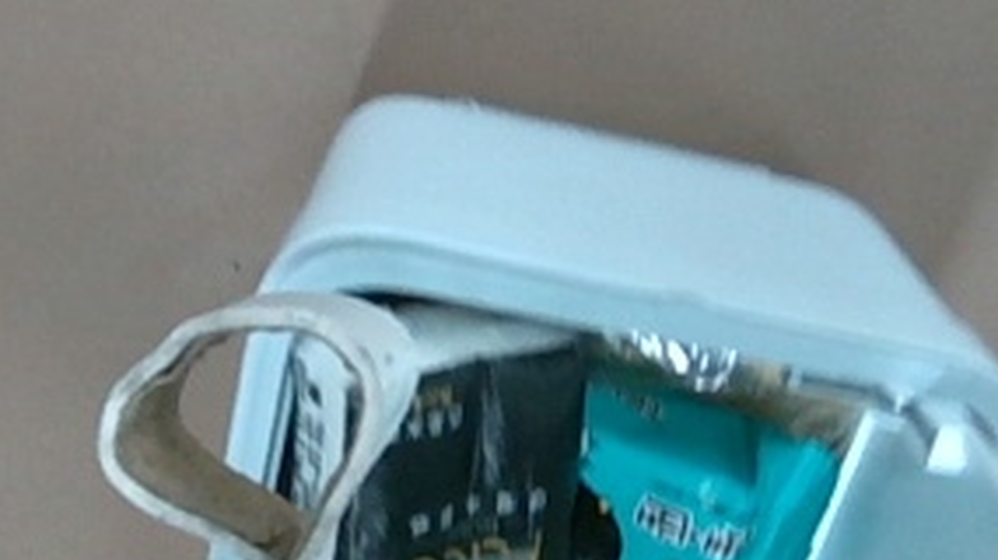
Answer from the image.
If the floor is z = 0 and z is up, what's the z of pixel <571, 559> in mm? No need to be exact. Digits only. 101
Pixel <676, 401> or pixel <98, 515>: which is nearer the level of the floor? pixel <98, 515>
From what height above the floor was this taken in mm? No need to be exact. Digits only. 337
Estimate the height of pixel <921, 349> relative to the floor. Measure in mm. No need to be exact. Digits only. 117
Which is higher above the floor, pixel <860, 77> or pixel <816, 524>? pixel <816, 524>
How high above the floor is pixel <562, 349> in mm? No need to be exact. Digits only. 107
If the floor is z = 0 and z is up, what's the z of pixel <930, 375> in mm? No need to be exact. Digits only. 117
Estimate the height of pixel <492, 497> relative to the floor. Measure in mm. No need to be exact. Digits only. 115
